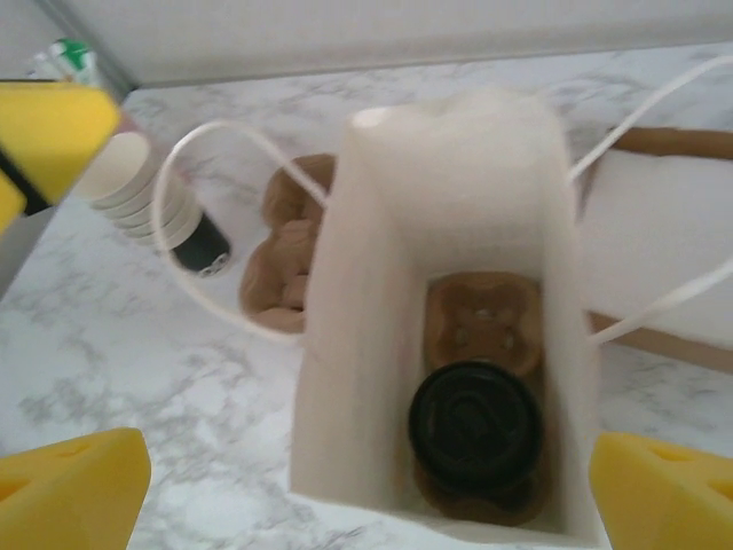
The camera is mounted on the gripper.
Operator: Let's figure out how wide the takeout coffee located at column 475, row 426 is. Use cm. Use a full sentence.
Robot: From the image, the width of the takeout coffee located at column 475, row 426 is estimated at 8.8 cm.
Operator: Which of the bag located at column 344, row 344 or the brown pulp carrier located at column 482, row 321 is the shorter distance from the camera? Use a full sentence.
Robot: Comparing how far the bag located at column 344, row 344 and the brown pulp carrier located at column 482, row 321 are from the camera, the nearer is the bag.
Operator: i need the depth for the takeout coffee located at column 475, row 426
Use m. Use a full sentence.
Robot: The takeout coffee located at column 475, row 426 is at a depth of 0.288 m.
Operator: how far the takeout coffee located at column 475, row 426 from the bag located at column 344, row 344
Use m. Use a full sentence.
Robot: Between the takeout coffee located at column 475, row 426 and the bag located at column 344, row 344, the distance is 0.108 m.
